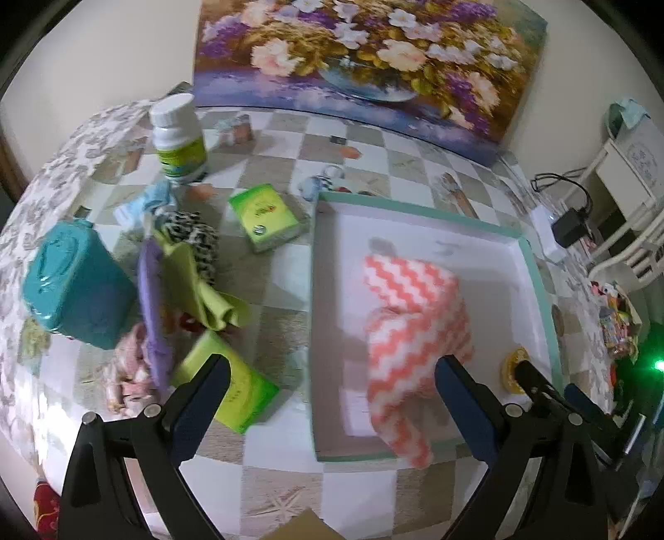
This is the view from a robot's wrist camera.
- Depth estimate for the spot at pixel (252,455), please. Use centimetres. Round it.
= 16
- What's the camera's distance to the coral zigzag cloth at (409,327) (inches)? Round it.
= 6
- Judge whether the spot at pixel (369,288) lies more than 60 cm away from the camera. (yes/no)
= No
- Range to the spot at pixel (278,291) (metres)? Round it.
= 0.22
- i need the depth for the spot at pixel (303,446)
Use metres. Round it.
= 0.17
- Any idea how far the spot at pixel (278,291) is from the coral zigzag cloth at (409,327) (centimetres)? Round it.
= 12
